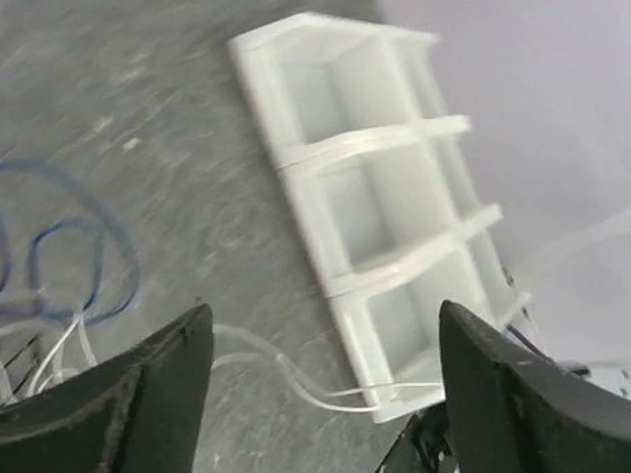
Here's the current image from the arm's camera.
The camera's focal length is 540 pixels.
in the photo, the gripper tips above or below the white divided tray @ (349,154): below
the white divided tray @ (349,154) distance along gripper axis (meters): 0.286
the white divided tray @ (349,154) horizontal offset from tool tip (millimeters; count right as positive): +19
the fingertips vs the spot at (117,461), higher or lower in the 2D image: higher
